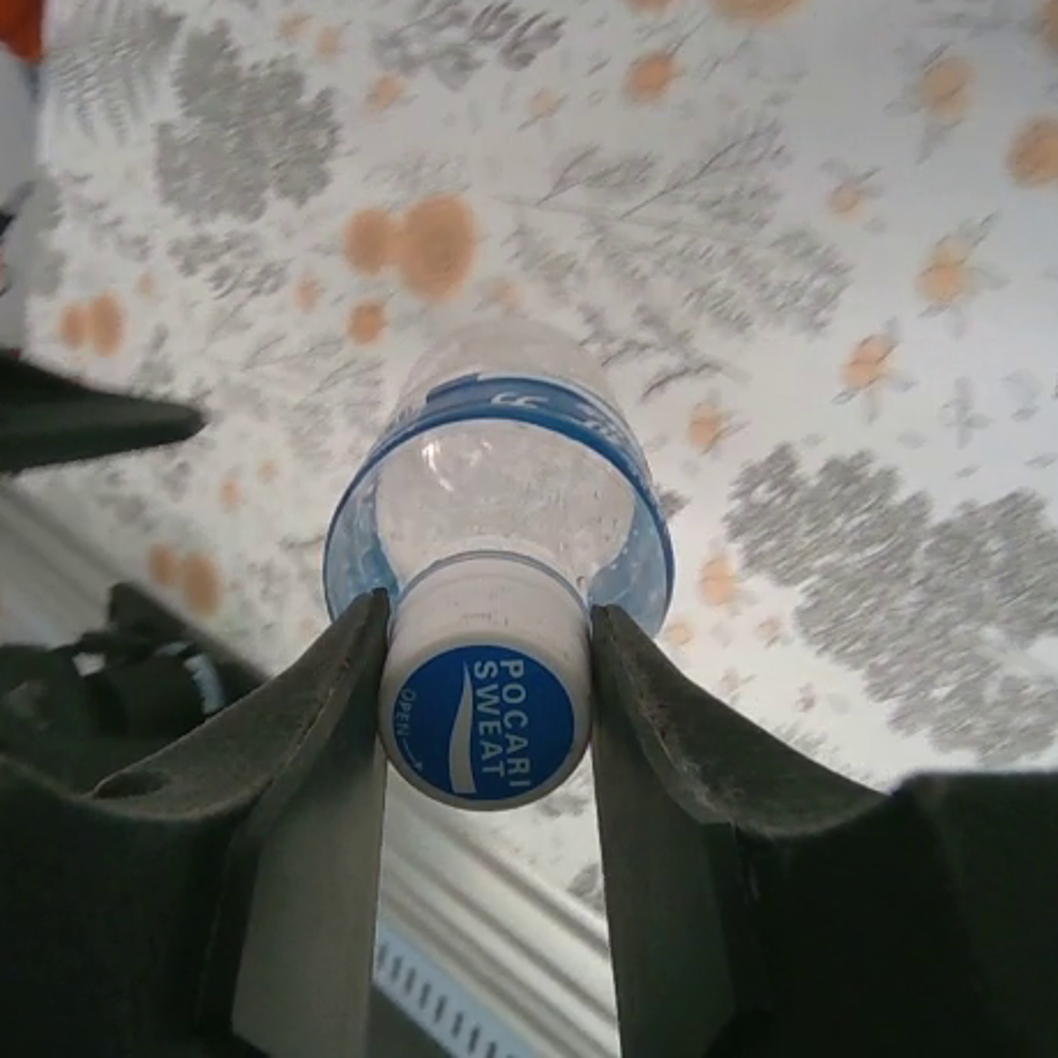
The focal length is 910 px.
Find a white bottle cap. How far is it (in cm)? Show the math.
Location: (487, 678)
Opposite edges: (486, 554), (486, 810)
Apparent size = 810 - 554 = 256 px
Physical size ≈ 3.6 cm
Distance from the camera = focal length · physical size / apparent size = 910 · 3.6 / 256 = 12.8 cm
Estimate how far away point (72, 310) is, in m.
0.603
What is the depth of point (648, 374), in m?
0.352
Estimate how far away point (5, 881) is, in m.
0.038
